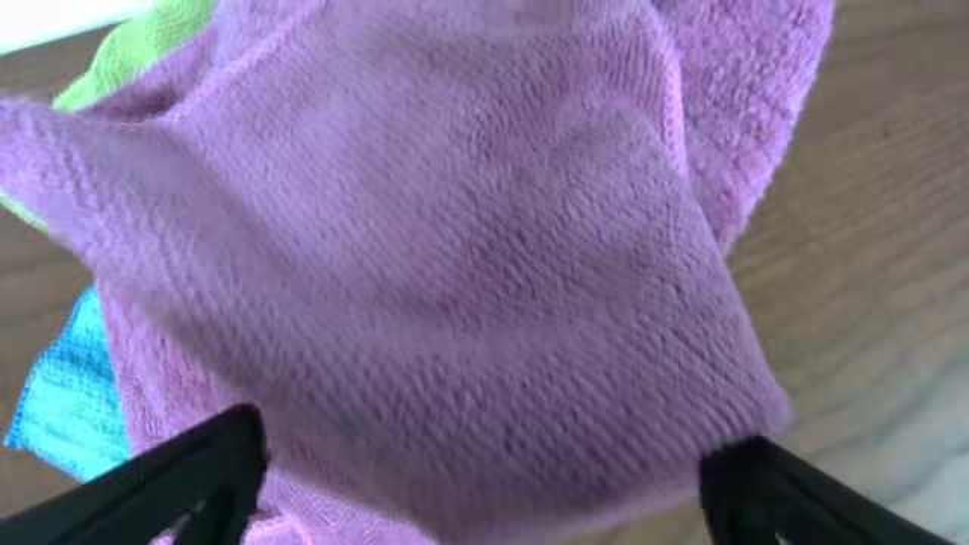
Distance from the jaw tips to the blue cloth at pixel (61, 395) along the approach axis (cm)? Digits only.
7.0

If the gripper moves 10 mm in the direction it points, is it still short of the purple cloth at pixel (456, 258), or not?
Yes

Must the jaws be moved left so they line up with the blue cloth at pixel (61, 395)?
Yes

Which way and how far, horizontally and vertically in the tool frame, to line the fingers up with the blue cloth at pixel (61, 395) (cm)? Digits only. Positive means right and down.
[-15.4, 4.5]

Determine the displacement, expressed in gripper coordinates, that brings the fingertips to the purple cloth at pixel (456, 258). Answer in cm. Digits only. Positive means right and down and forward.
[-0.5, -3.2, 2.0]

